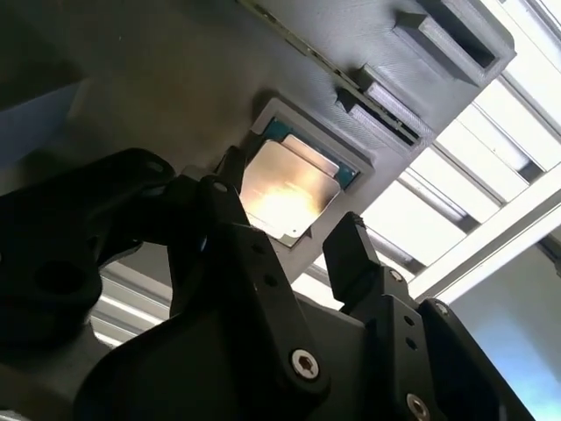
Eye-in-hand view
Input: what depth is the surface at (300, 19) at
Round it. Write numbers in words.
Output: fourteen centimetres
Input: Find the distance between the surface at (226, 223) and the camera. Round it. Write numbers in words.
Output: nine centimetres
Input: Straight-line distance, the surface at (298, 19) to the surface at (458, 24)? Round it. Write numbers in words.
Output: six centimetres
